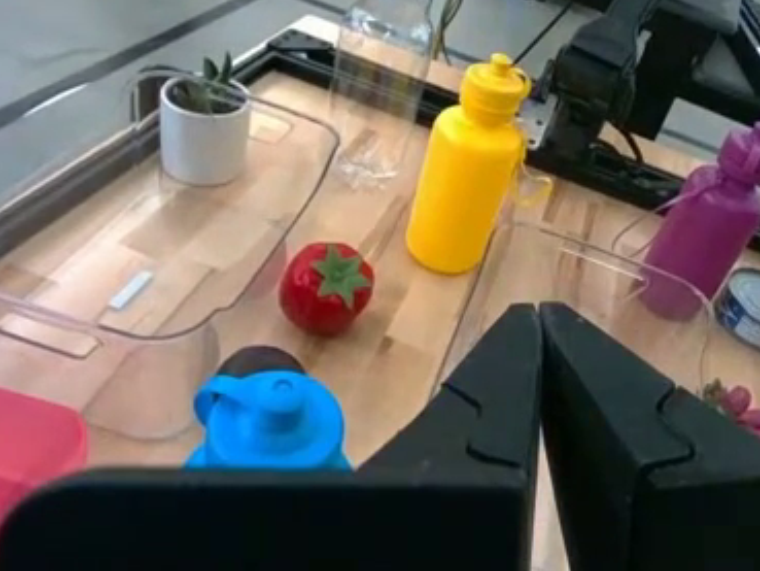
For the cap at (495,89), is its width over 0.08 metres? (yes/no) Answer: No
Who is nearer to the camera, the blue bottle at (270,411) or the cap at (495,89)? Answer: The blue bottle
